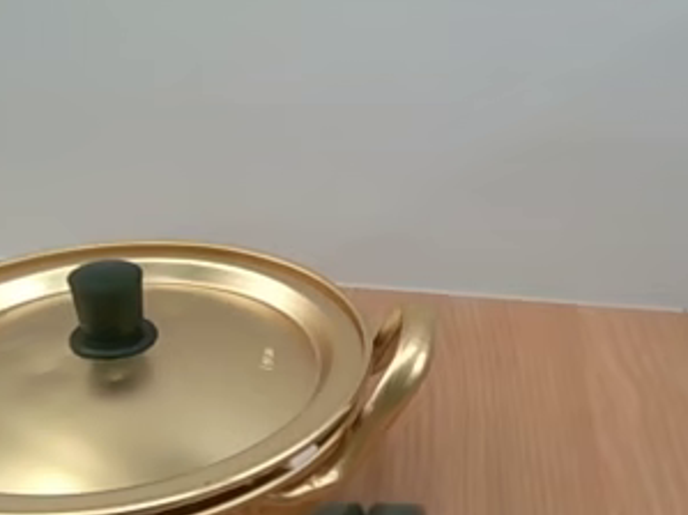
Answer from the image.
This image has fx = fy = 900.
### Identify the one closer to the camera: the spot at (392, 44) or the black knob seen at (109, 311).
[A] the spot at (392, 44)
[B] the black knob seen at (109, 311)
B

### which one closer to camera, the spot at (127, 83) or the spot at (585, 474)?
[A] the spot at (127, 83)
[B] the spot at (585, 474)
B

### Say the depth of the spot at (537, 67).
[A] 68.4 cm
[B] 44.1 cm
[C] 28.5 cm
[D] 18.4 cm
B

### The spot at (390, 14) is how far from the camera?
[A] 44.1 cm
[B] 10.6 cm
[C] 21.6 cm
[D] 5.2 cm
A

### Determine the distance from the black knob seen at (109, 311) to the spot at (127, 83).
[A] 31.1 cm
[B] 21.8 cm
B

